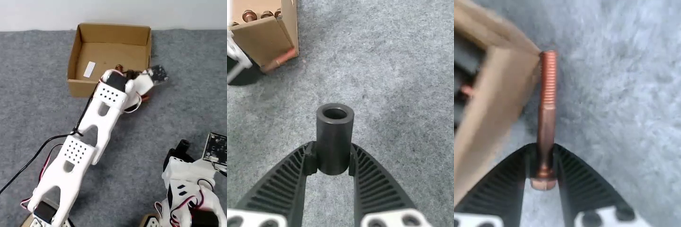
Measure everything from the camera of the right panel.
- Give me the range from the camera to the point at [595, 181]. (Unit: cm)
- roughly 9 cm
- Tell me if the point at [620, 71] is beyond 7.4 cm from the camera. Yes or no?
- yes
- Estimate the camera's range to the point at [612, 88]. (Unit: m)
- roughly 0.12 m
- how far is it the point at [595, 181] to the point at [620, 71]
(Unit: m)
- roughly 0.06 m
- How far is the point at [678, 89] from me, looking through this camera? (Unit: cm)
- roughly 12 cm
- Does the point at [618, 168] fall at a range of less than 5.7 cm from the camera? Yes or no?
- no
